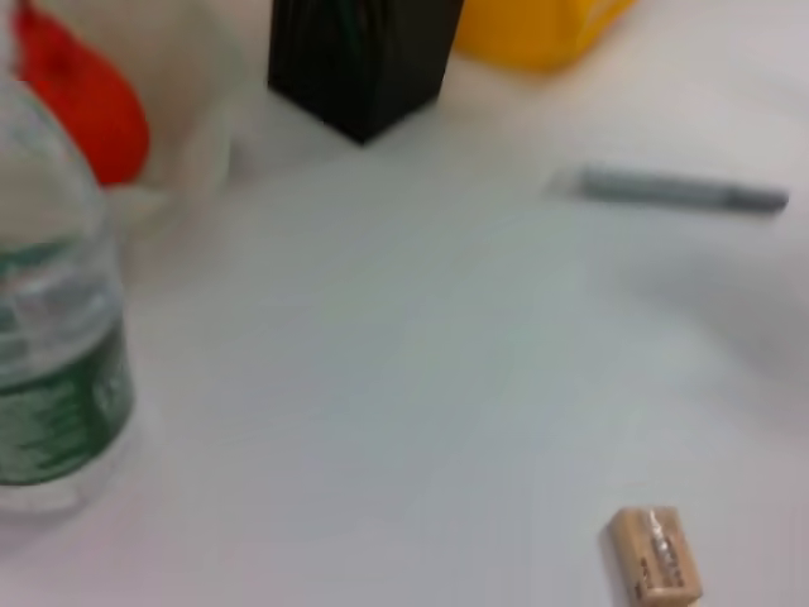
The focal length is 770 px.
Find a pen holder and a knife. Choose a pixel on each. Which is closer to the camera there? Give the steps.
Pen holder: pixel (360, 57), depth ≈ 37.6 cm
Knife: pixel (683, 189), depth ≈ 41.4 cm
Depths: 37.6 < 41.4
Closer to the camera: pen holder
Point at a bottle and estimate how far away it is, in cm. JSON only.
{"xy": [52, 367], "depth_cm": 19.3}
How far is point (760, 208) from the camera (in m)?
0.425
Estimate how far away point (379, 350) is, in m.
0.323
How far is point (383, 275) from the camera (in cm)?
35.2
